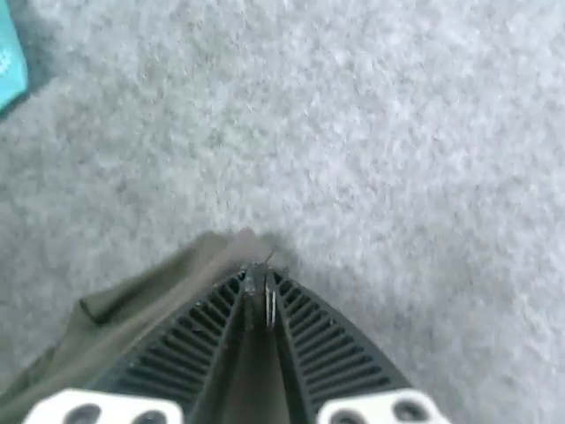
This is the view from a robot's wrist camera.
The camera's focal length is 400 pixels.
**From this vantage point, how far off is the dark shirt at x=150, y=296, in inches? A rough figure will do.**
6

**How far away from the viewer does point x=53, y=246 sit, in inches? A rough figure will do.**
6

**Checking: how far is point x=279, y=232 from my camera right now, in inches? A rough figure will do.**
7

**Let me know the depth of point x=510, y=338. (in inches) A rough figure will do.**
7

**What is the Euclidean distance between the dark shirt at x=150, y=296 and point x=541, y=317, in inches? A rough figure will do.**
6

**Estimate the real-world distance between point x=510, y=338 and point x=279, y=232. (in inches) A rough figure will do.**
4

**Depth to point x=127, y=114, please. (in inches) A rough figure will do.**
7

